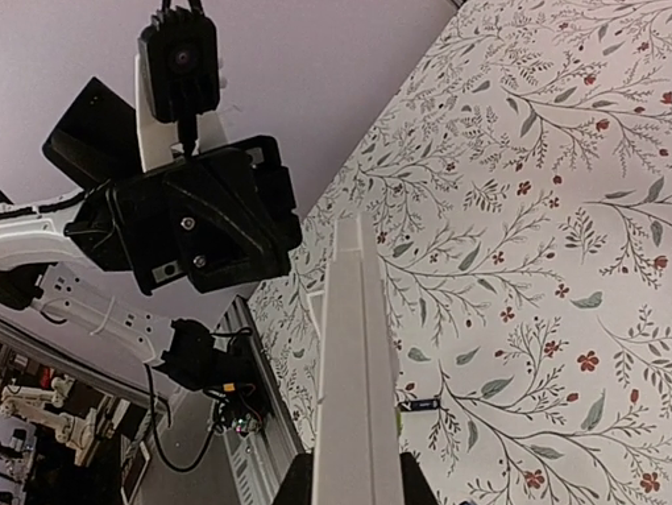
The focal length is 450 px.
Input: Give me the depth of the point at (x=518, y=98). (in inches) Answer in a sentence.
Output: The camera is separated from the point at (x=518, y=98) by 19.5 in.
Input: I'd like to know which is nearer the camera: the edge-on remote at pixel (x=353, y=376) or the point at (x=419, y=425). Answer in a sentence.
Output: Out of the edge-on remote at pixel (x=353, y=376) and the point at (x=419, y=425), closest to the camera is the edge-on remote at pixel (x=353, y=376).
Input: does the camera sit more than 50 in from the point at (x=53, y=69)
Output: No.
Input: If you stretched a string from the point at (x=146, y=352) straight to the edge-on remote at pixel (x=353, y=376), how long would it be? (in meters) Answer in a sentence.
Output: The 3D distance between the point at (x=146, y=352) and the edge-on remote at pixel (x=353, y=376) comes to 0.541 m.
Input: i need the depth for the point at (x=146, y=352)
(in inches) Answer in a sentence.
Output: Measured from the camera, the point at (x=146, y=352) is 21.7 in away.
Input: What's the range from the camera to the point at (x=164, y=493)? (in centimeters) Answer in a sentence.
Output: In this image, the depth of the point at (x=164, y=493) is roughly 71.7 cm.
